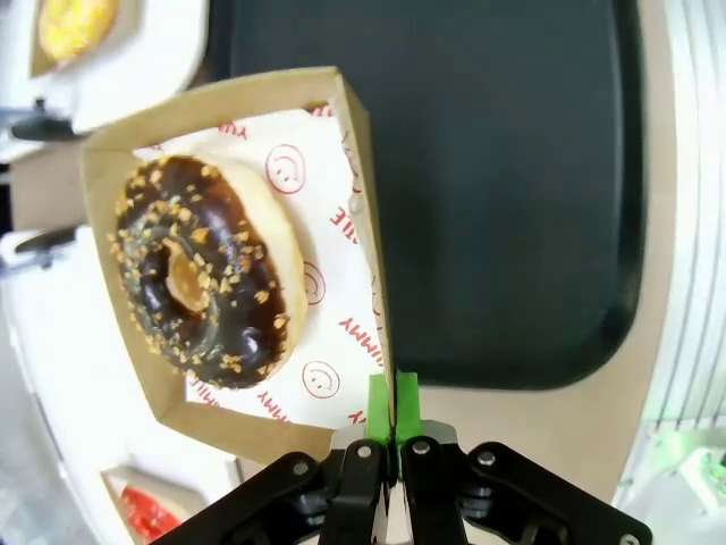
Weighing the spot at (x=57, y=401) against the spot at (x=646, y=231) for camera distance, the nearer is the spot at (x=646, y=231).
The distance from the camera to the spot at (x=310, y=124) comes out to 14.0 centimeters.
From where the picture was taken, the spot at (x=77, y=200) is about 29.7 centimeters away.
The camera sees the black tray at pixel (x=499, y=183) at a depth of 22.6 centimeters.
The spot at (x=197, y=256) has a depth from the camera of 13.5 centimeters.
